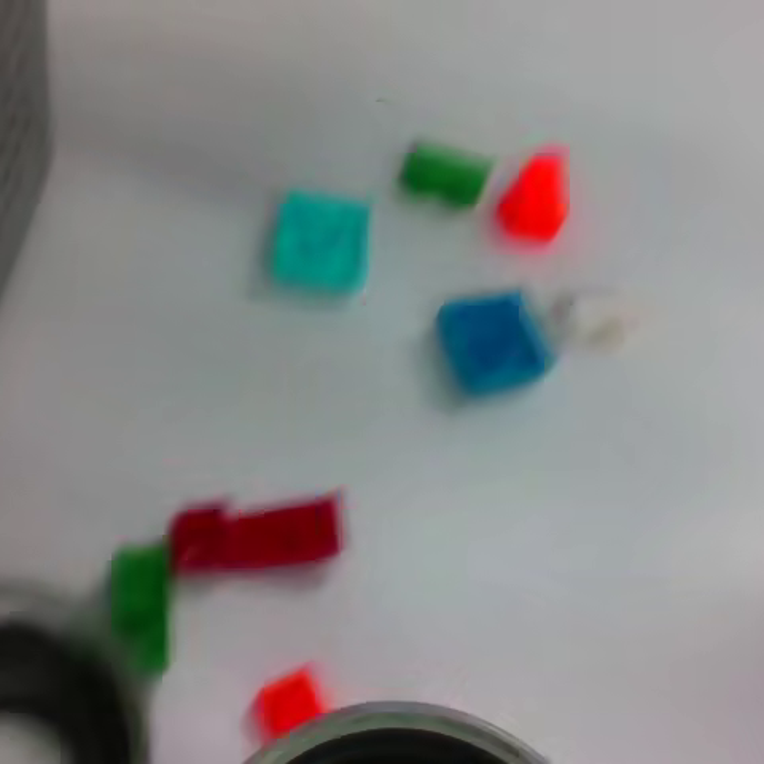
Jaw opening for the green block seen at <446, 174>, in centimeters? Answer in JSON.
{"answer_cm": 1.9}
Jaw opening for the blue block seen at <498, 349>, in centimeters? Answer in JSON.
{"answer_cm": 3.4}
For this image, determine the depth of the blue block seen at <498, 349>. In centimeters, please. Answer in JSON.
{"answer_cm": 32.4}
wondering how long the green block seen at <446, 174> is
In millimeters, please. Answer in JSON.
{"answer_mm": 31}
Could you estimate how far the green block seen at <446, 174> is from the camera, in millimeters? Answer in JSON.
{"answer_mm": 360}
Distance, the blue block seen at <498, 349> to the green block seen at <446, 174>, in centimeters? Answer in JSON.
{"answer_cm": 7.7}
